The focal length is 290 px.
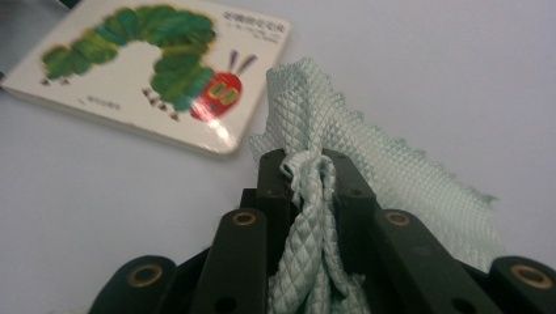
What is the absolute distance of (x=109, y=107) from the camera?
191mm

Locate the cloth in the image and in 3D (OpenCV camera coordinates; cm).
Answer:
(315,190), at (1.1, 1.0, 8.1)

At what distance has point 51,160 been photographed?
0.623 feet

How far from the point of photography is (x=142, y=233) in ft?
0.545

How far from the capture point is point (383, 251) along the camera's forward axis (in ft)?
0.208

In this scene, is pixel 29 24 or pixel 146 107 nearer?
pixel 146 107

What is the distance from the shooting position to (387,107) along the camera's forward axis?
7.92 inches

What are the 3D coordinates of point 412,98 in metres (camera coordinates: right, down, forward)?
(0.097, -0.042, 0.204)

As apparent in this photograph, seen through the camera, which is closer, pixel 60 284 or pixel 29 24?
pixel 60 284

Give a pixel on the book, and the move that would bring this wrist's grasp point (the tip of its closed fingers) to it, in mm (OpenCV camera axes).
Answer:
[151, 72], offset (-99, -67, 91)

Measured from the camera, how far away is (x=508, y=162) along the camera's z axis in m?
0.179

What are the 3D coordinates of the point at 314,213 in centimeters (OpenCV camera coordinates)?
(1.0, 1.5, 7.6)

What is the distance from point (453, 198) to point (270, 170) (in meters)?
0.129

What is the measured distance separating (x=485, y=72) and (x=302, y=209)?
215 mm

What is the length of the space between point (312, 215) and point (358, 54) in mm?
186

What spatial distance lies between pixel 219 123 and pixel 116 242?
0.093 m

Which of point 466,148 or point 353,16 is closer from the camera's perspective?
point 466,148

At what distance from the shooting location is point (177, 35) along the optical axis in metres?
0.220

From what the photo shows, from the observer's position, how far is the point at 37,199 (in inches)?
6.99
